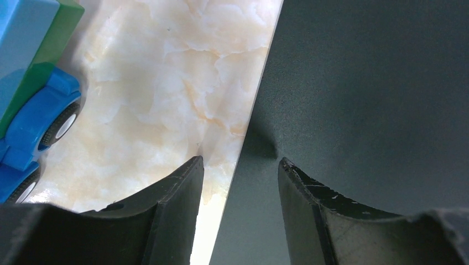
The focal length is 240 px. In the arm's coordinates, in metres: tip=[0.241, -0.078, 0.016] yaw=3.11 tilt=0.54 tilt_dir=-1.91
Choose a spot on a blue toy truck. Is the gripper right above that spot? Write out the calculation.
Blue toy truck: at (40, 92)
Where the gripper would land: (236, 159)
Error right in the picture ≈ -0.091 m
Error up in the picture ≈ 0.050 m
Picture right, in the arm's axes = (cos(yaw), sin(yaw)) = (cos(3.11), sin(3.11)) = (-1.000, 0.032)
Picture up, in the arm's axes = (-sin(yaw), cos(yaw)) = (-0.032, -1.000)
Move = error right * picture right + error up * picture up = -0.091 * (-1.000, 0.032) + 0.050 * (-0.032, -1.000) = (0.089, -0.053) m
New position = tip + move = (0.241, -0.078) + (0.089, -0.053) = (0.330, -0.131) m
Distance to move = sqrt(0.089^2 + (-0.053)^2) = 0.104 m
Lined up (within 0.02 m)? 0.104 >= 0.02, so no
